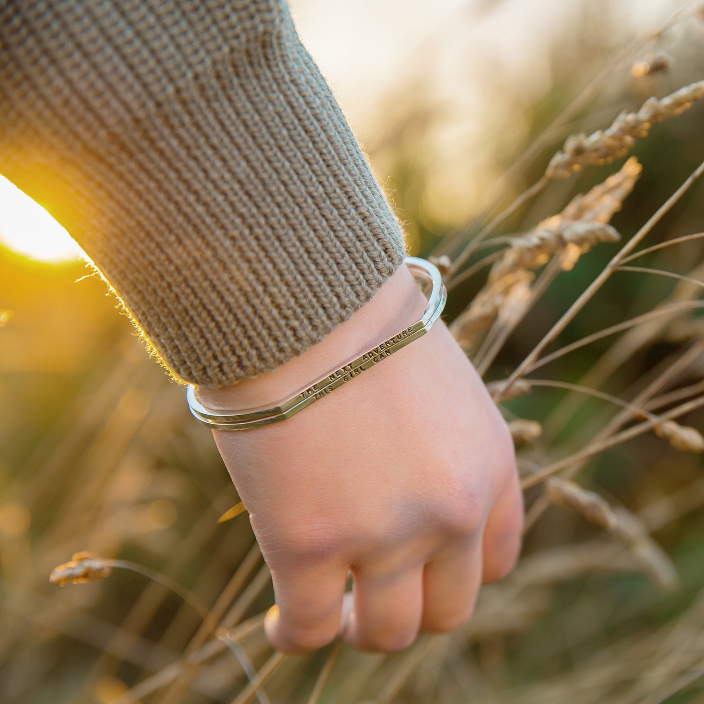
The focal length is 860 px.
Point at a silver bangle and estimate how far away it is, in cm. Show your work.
Location: (333, 375)
Edge pixels: (213, 428), (446, 297)
Size in the image = sqrt((446 - 213)^2 + (428 - 297)^2) = 267 px
Physical size: about 6.0 cm
Distance = focal length * physical size / size in the image = 860 * 6.0 / 267 = 19.3 cm
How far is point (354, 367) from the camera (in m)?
0.191
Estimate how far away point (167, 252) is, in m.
0.183
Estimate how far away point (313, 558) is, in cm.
19.7
